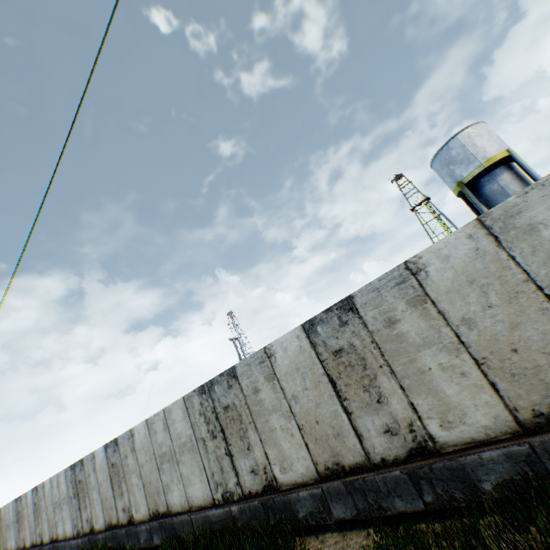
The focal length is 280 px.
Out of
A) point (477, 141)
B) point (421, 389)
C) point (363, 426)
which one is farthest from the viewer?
point (477, 141)

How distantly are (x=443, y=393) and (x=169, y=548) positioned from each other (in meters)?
8.50

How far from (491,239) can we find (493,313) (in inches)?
43.8

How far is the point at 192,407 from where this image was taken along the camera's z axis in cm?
813

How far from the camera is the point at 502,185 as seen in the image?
711 inches

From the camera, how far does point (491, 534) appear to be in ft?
12.1

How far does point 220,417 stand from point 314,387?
125 inches

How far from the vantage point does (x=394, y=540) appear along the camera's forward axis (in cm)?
431

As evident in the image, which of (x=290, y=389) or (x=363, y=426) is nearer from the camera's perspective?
(x=363, y=426)

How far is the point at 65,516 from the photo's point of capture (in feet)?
44.0

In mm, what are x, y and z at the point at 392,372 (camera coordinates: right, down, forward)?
(2094, 1742, 4910)

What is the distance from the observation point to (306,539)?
5.60 metres

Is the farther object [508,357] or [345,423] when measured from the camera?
[345,423]

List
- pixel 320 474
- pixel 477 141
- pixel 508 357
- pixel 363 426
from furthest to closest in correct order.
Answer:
pixel 477 141
pixel 320 474
pixel 363 426
pixel 508 357

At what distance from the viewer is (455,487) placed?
4262 millimetres

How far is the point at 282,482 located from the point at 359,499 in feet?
6.00

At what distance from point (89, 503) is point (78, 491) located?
1.25m

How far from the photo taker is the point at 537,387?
3799 millimetres

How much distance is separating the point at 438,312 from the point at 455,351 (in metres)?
0.64

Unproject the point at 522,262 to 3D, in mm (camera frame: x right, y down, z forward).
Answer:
(3546, -179, 3947)

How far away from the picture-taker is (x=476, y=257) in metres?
4.26

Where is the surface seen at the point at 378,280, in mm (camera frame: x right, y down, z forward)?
(1928, 104, 5121)

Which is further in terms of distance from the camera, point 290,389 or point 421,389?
point 290,389
